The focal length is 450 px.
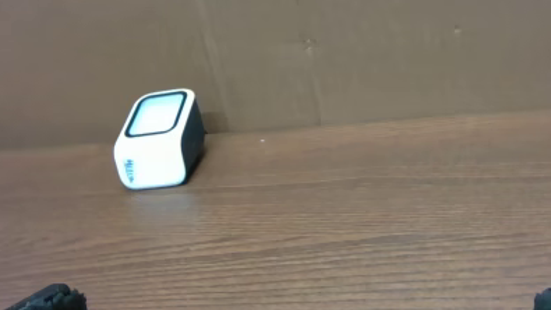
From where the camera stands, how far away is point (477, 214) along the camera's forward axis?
397 mm

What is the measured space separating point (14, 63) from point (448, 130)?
0.701 meters

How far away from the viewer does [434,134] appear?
0.555 metres

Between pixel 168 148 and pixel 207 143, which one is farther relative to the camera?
pixel 207 143

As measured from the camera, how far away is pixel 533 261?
0.333m

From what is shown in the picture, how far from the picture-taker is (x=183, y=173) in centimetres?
57.2

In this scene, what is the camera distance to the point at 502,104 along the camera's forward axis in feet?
1.853

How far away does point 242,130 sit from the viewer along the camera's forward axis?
0.707 meters

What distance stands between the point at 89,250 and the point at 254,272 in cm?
19.9

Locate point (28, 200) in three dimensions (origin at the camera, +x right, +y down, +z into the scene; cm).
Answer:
(-33.1, 6.1, 64.3)

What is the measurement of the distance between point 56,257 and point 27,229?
0.101 m

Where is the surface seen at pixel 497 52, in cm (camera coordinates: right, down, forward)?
(27.7, -12.8, 53.8)

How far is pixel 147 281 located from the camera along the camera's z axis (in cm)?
42.4

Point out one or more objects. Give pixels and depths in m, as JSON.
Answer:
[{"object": "scanner", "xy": [156, 137], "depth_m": 0.570}]

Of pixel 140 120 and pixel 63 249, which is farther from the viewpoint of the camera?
pixel 140 120

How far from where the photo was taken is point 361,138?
58.8 cm

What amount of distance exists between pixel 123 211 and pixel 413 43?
0.413 meters

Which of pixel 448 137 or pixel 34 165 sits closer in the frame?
pixel 448 137
